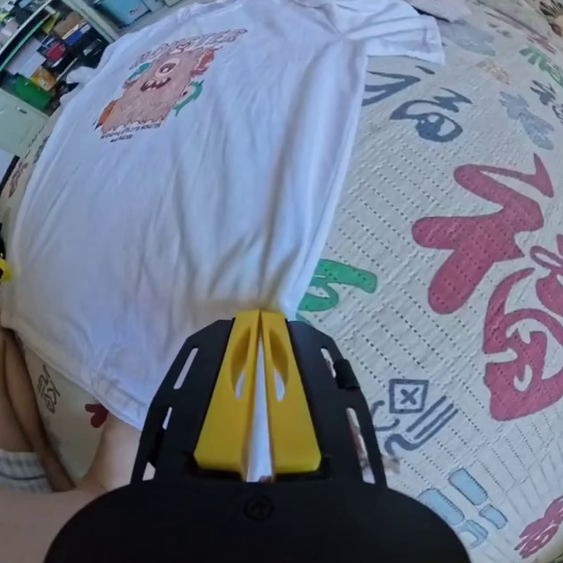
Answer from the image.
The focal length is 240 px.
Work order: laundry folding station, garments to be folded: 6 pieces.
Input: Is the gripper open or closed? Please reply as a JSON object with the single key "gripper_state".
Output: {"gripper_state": "closed"}
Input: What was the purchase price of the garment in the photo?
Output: The purchase price cannot be determined from the photo.
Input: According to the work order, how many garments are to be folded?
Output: The work order specifies 6 pieces.
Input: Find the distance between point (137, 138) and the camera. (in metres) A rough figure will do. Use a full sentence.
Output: Point (137, 138) appears at a camera distance of 0.21 m.
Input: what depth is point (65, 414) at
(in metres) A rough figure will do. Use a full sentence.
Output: In this image, the depth of point (65, 414) is roughly 0.20 m.
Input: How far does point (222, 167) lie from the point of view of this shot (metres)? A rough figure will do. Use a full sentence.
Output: In this image, the depth of point (222, 167) is roughly 0.18 m.
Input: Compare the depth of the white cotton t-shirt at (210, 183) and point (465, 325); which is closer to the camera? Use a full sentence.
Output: In the depth comparison of the white cotton t-shirt at (210, 183) and point (465, 325), the closer one is point (465, 325).
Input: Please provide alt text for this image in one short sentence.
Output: A black and yellow gripper holds the edge of a white T-shirt spread on a patterned bedspread.
